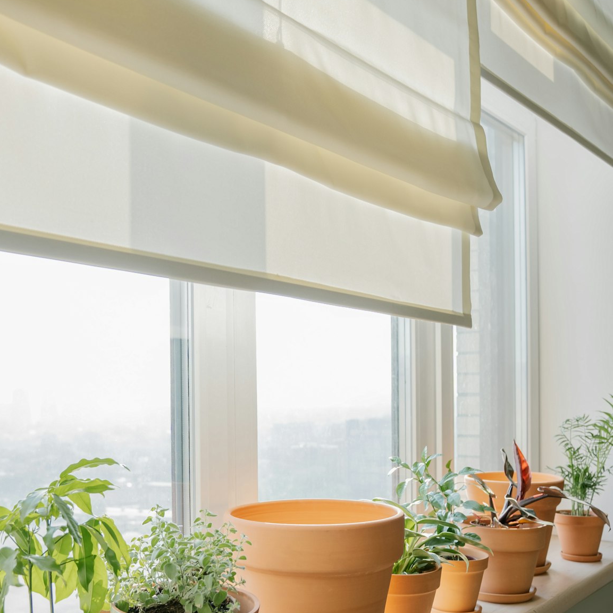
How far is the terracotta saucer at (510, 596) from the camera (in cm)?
131.7
